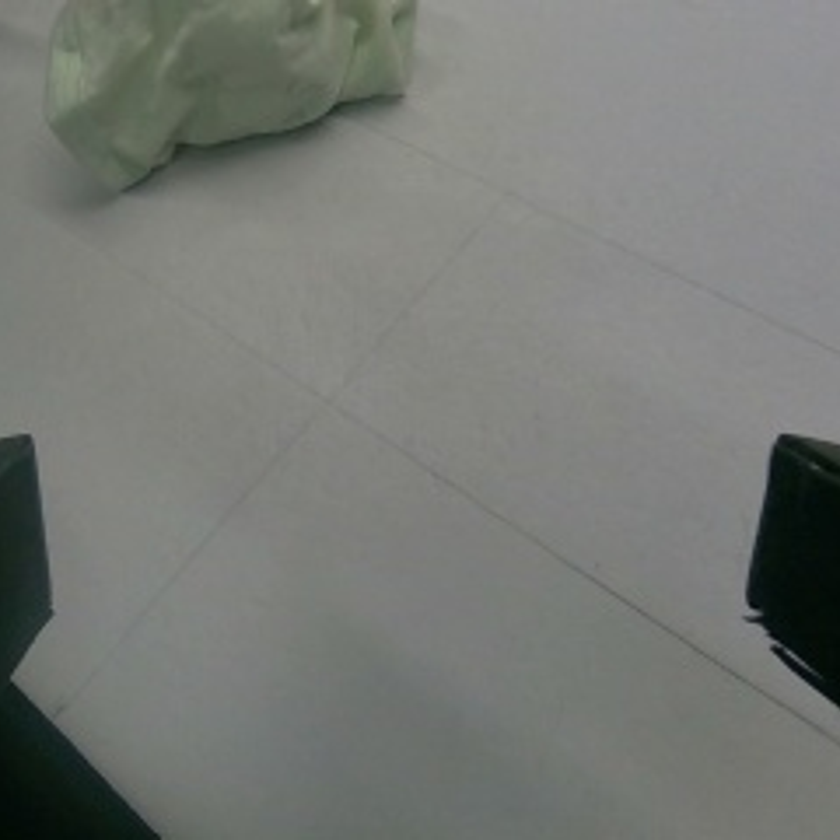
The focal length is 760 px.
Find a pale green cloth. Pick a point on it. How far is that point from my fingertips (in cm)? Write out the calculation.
Where the fingertips would meet: pixel (388, 463), depth ~ 11.2 cm
Pale green cloth: pixel (176, 71), depth ~ 23.8 cm
Forward = object depth - fingertip depth = 23.8 - 11.2 = 12.6 cm
Right of the fingertips ~ -5.6 cm
Down from the fingertips ~ -11.6 cm
Straight-line distance = sqrt(forward**2 + right**2 + down**2) = sqrt(12.6**2 + (-5.6)**2 + (-11.6)**2) = 18.0 cm
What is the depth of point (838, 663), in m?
0.084
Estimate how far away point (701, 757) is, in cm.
16.7
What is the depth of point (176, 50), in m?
0.233
